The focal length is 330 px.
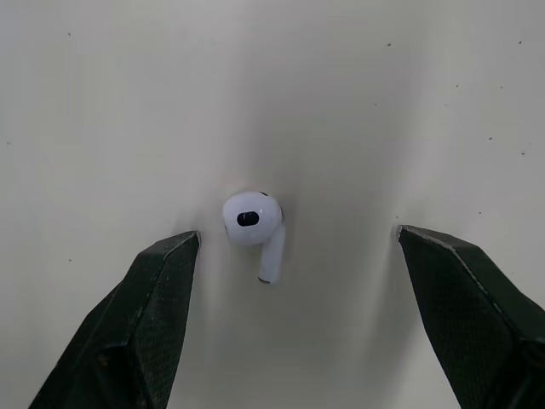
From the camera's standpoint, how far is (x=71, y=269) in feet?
0.355

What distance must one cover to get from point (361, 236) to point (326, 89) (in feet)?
0.152

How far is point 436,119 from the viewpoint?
0.320ft

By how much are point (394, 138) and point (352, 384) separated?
0.297ft

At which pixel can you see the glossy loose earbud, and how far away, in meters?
(252, 221), 0.098 meters

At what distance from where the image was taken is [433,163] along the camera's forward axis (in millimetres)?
101

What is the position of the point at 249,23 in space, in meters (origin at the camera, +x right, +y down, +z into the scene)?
(-0.006, -0.048, 0.088)

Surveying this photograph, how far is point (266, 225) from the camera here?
3.87 inches

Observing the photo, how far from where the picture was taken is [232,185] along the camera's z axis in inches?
3.96

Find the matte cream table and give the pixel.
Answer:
[129, 101]

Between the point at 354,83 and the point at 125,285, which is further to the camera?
the point at 354,83

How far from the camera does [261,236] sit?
100 millimetres

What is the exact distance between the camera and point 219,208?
0.336ft

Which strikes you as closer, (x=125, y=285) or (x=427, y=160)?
(x=125, y=285)

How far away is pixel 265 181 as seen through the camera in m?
0.100

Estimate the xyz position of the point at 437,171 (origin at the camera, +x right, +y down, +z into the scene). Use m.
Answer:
(0.050, -0.010, 0.102)
